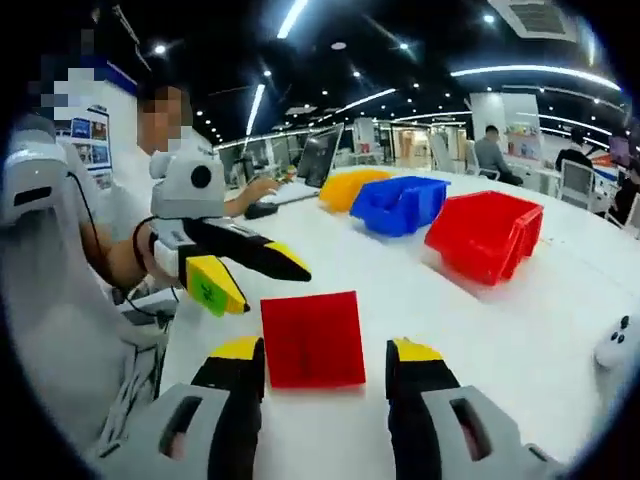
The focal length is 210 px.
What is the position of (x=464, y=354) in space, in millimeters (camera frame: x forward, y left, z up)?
(121, -110, -89)

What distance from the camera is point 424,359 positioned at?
0.076 m

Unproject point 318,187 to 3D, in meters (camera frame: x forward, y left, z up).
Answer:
(0.729, 0.021, 0.190)

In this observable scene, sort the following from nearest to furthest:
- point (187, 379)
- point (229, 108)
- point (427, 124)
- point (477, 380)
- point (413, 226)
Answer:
point (477, 380) → point (187, 379) → point (413, 226) → point (229, 108) → point (427, 124)

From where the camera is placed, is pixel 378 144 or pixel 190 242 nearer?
pixel 190 242

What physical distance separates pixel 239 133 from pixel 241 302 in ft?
22.012

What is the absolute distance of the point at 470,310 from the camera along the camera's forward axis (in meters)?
0.160

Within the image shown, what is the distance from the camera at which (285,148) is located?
554.3cm

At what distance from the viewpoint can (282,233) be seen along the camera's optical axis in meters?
0.419

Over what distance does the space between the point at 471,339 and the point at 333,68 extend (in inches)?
170.12

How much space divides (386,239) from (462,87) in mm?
5366

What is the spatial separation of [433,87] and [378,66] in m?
1.600

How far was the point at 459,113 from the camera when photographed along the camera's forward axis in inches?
152.64

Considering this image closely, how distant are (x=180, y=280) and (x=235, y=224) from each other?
0.312 ft

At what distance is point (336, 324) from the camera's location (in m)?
0.126

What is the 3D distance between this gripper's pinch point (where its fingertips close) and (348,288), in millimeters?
105

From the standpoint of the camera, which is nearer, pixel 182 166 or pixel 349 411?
pixel 349 411

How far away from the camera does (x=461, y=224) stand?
0.241 m

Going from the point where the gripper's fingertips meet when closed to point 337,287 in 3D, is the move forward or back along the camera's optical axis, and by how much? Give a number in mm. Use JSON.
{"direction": "forward", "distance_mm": 108}

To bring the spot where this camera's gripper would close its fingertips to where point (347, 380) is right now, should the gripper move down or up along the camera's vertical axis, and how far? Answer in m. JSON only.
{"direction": "down", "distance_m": 0.035}

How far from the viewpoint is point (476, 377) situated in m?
0.099

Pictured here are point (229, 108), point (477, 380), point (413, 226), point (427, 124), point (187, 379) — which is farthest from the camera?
point (427, 124)

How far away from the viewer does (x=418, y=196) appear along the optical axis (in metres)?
0.306

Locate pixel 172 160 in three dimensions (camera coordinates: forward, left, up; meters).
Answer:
(0.146, 0.139, 0.074)

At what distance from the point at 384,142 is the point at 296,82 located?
309.5cm

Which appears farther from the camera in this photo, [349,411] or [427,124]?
[427,124]

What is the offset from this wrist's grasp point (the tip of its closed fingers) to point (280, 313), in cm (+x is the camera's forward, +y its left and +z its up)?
(0.2, 4.0, 0.8)
